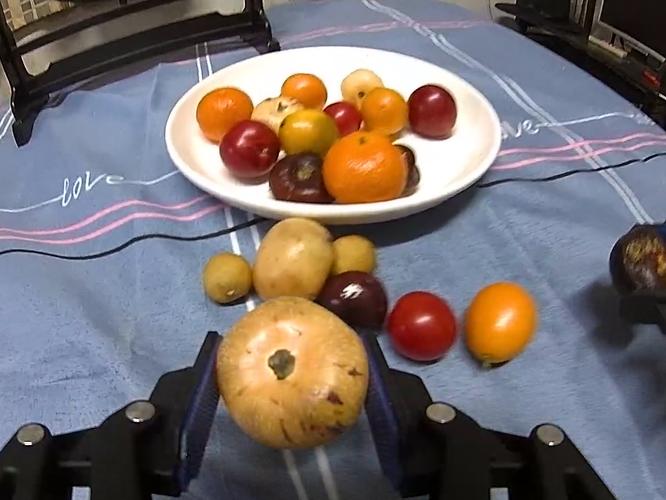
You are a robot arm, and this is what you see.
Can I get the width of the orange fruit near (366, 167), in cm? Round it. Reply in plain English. The real-world width of the orange fruit near (366, 167) is close to 4 cm.
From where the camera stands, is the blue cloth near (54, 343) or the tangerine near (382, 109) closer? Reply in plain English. Looking at the blue cloth near (54, 343) and the tangerine near (382, 109), the camera sits closer to the blue cloth.
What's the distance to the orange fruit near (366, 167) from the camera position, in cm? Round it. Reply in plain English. In camera coordinates, the orange fruit near (366, 167) has a depth of 18 cm.
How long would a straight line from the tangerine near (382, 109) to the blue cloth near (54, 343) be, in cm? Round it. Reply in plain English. The blue cloth near (54, 343) lies at a distance from the tangerine near (382, 109) of about 26 cm.
